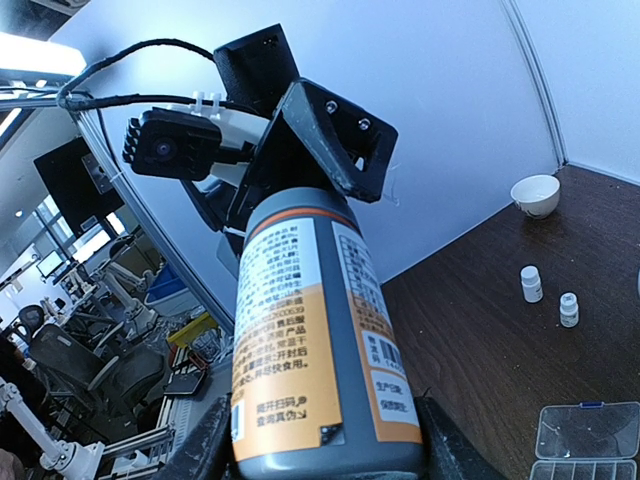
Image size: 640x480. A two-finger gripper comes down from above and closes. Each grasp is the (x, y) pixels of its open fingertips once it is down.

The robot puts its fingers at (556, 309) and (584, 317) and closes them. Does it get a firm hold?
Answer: Yes

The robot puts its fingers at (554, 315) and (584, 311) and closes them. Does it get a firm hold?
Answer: Yes

